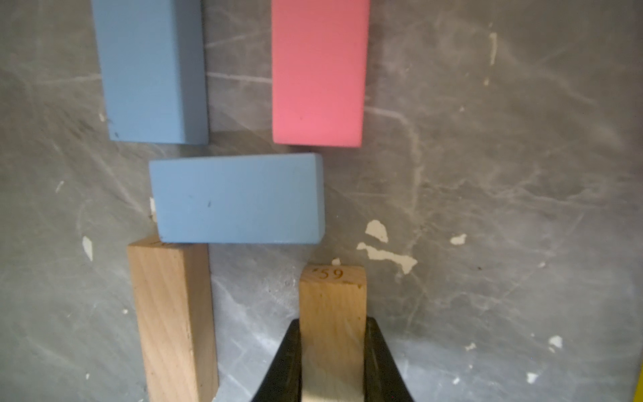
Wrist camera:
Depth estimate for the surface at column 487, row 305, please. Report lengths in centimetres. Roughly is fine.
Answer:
9 centimetres
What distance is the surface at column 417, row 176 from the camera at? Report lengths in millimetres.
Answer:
81 millimetres
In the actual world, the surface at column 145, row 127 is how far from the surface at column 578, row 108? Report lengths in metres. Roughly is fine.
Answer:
0.14 metres
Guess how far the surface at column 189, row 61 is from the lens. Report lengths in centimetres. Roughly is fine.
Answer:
7 centimetres
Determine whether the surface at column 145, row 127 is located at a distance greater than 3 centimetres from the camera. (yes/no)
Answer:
yes
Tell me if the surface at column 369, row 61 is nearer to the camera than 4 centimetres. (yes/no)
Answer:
no
